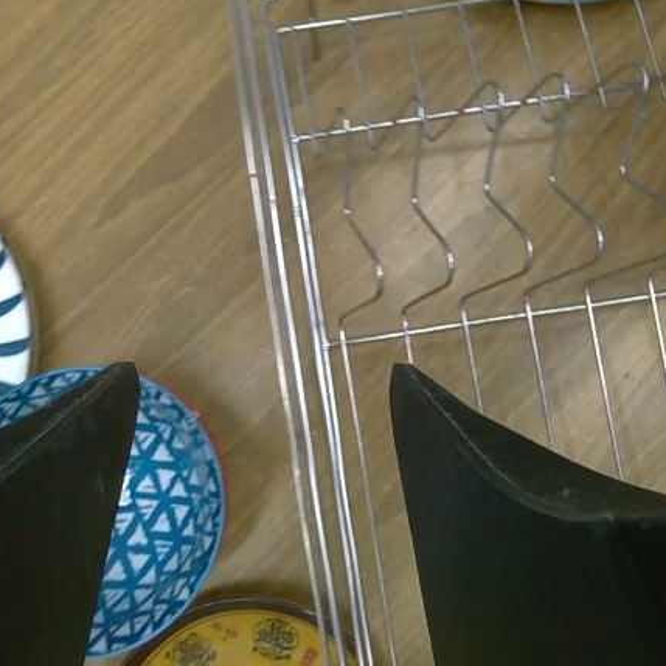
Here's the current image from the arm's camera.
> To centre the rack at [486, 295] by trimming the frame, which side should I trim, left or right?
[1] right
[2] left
2
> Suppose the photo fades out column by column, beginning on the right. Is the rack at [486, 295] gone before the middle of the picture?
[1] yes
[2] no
1
